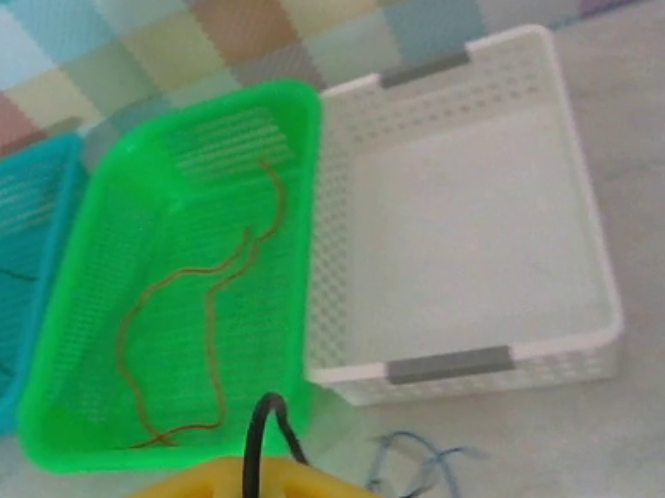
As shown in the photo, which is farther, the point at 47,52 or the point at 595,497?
the point at 47,52

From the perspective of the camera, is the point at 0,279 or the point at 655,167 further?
the point at 0,279

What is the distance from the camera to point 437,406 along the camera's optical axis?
1.698 feet

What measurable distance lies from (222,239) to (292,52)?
0.708ft

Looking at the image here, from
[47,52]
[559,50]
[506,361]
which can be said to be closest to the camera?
[506,361]

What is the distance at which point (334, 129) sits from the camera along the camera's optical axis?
2.119 feet

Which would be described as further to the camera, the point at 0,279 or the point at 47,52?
the point at 0,279

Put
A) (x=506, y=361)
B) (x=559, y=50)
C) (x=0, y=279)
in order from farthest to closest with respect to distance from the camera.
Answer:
(x=0, y=279), (x=559, y=50), (x=506, y=361)

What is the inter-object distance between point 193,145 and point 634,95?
41.6 centimetres

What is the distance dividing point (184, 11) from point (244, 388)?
0.387m

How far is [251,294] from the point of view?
64.1 centimetres

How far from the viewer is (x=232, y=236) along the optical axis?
0.696 meters

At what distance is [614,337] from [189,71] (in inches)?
20.57

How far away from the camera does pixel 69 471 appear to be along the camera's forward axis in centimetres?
49.5

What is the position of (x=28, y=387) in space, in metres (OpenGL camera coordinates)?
(-0.262, -0.120, -0.555)

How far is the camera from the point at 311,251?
20.47 inches

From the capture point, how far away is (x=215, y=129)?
692mm

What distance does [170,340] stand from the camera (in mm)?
647

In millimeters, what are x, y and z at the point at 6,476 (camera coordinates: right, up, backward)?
(-327, -230, -642)

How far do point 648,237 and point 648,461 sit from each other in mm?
166

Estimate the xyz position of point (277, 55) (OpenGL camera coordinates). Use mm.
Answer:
(-60, 210, -727)

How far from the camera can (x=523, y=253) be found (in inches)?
21.97

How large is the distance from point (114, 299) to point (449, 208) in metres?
0.336
